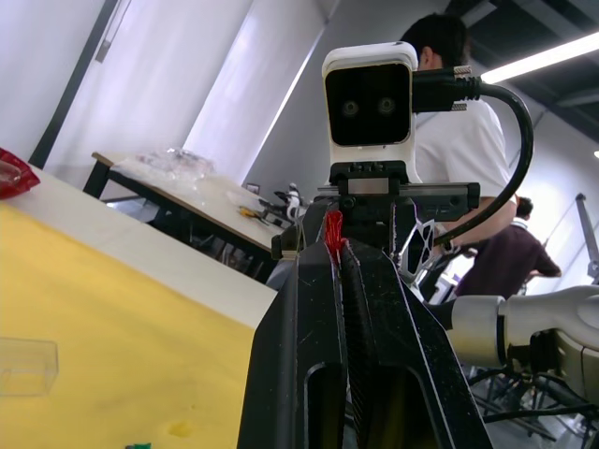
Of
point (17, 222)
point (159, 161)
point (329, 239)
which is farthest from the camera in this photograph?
point (159, 161)

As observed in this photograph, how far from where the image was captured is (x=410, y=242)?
0.478ft

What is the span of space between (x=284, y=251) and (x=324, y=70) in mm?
106

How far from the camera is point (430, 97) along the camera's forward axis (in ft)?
0.59

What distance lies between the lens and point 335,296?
0.226ft

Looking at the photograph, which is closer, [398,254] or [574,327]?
[398,254]

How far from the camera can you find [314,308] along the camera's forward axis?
0.07 meters

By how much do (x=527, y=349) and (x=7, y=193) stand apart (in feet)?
2.26

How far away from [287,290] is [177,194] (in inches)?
45.30

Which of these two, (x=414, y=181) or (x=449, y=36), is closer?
(x=414, y=181)

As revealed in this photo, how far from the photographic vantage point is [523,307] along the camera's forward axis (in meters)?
0.31

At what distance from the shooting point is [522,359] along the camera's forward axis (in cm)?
30.3

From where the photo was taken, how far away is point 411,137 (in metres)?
0.18

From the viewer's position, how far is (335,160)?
203 millimetres

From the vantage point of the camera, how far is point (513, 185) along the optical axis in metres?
0.20

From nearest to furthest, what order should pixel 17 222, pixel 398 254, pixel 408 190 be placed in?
pixel 398 254 < pixel 408 190 < pixel 17 222

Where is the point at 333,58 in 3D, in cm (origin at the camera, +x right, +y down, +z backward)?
(1.7, -8.0, -18.1)

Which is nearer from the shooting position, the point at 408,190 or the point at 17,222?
the point at 408,190

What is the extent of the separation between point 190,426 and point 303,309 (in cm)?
30.8

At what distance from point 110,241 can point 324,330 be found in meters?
0.61

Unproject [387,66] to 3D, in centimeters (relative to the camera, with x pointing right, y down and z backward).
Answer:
(4.0, -7.1, -16.8)

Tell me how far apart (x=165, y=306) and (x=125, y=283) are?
6.1 centimetres

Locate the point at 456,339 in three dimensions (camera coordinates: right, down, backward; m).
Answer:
(0.148, 0.112, -0.344)
